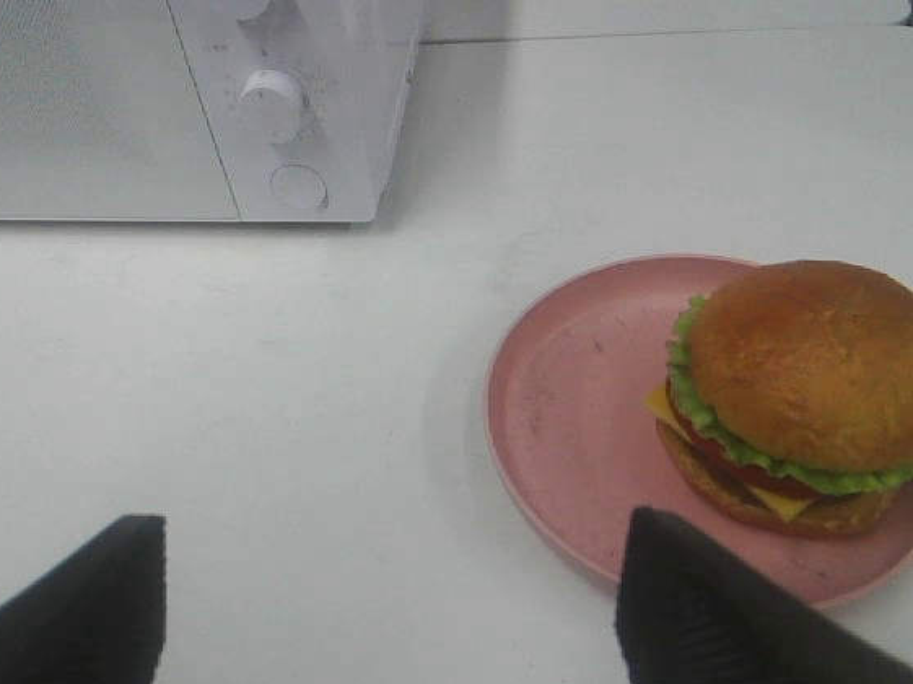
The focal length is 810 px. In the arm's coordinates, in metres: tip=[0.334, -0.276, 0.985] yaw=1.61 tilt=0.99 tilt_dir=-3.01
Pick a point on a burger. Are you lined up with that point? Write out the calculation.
Burger: at (793, 401)
Where the gripper would land, going straight down: below the image
Error right in the image ≈ 0.140 m
Error up in the image ≈ 0.127 m
Image right, in the arm's axes = (cos(yaw), sin(yaw)) = (cos(1.61), sin(1.61)) = (-0.039, 0.999)
Image up, in the arm's axes = (-sin(yaw), cos(yaw)) = (-0.999, -0.039)
Move = error right × image right + error up × image up = 0.140 × (-0.039, 0.999) + 0.127 × (-0.999, -0.039) = (-0.132, 0.135) m
Goal = tip + move = (0.334, -0.276) + (-0.132, 0.135) = (0.202, -0.141) m
Length of the move = √((-0.132)² + 0.135²) = 0.189 m
Lined up (within 0.02 m)? 0.189 ≥ 0.02, so no
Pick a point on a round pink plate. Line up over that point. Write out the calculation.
Round pink plate: at (573, 407)
Where the gripper would land, going straight down: below the image
Error right in the image ≈ 0.071 m
Error up in the image ≈ 0.186 m
Image right, in the arm's axes = (cos(yaw), sin(yaw)) = (cos(1.61), sin(1.61)) = (-0.039, 0.999)
Image up, in the arm's axes = (-sin(yaw), cos(yaw)) = (-0.999, -0.039)
Move = error right × image right + error up × image up = 0.071 × (-0.039, 0.999) + 0.186 × (-0.999, -0.039) = (-0.189, 0.064) m
Goal = tip + move = (0.334, -0.276) + (-0.189, 0.064) = (0.145, -0.212) m
Length of the move = √((-0.189)² + 0.064²) = 0.200 m
Already lined up (within 0.02 m)? 0.200 ≥ 0.02, so no
